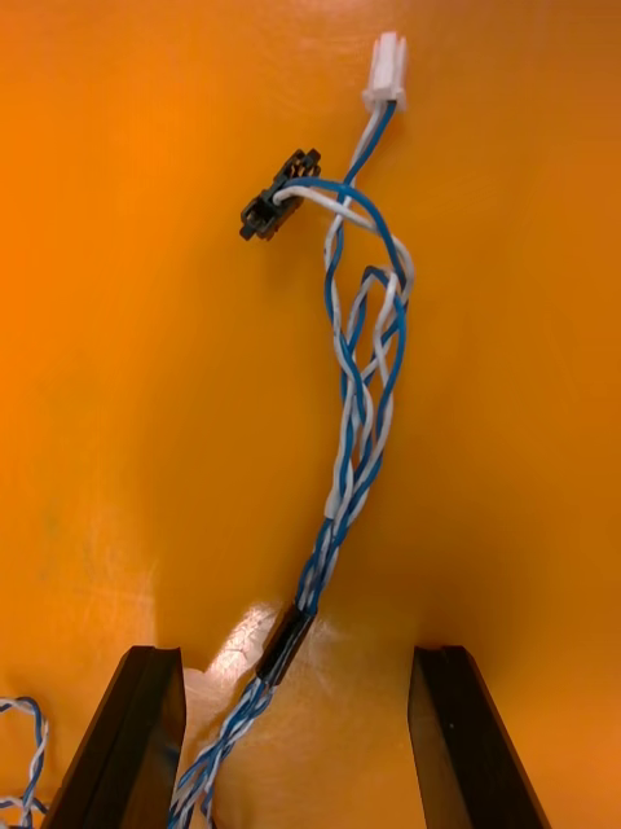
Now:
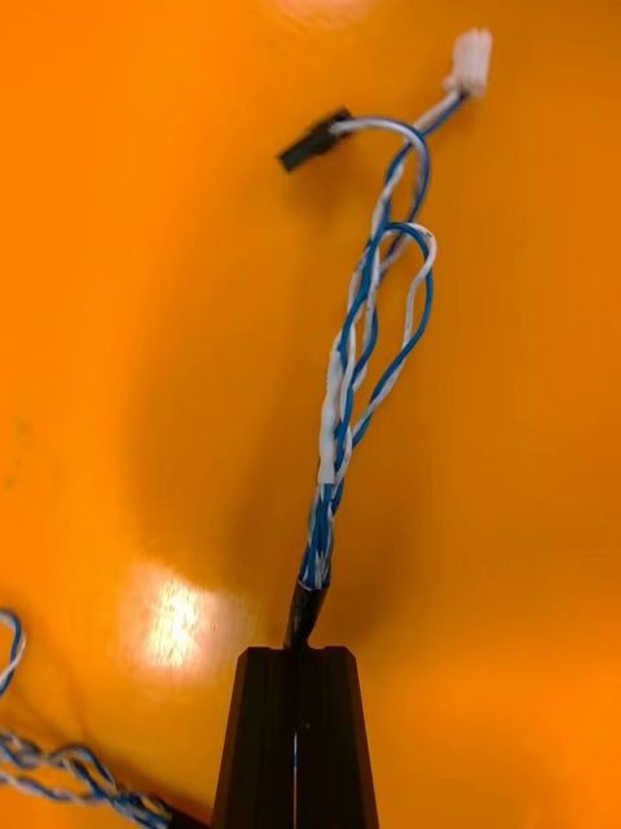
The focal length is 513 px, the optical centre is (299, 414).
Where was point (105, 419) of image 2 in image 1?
[122, 516]
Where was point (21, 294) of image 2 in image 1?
[30, 399]
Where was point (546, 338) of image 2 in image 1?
[596, 411]
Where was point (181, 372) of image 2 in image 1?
[193, 468]
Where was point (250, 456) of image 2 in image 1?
[271, 550]
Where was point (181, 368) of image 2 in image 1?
[193, 464]
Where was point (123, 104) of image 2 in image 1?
[111, 202]
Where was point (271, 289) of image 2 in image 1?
[278, 378]
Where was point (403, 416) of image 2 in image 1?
[434, 503]
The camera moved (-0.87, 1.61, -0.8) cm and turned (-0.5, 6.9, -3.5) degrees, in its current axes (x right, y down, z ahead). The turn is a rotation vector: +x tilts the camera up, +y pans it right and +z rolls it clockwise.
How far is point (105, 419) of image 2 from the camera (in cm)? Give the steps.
Match in image 1: (122, 516)
Lens distortion: small
Without the rotation = (122, 516) rotated by (0.5, -6.9, 3.5) degrees = (44, 503)
Shift in y = 503 - 419 = 84 px
Pixels from centre = 503 - 414 = 89 px
Depth = (focal length * move down - pixels from centre * move ahead) / shift = (513 * 1.61 - 89 * (-0.8)) / 84 = (825.93 - (-71.2)) / 84 = 897.13 / 84 = 10.7 cm
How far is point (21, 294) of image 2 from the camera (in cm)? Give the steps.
Match in image 1: (30, 399)
Lens distortion: small
Without the rotation = (30, 399) rotated by (0.5, -6.9, 3.5) degrees = (-53, 374)
Shift in y = 374 - 294 = 80 px
Pixels from centre = 374 - 414 = -40 px
Depth = (focal length * move down - pixels from centre * move ahead) / shift = (513 * 1.61 - (-40) * (-0.8)) / 80 = (825.93 - 32) / 80 = 793.93 / 80 = 9.9 cm
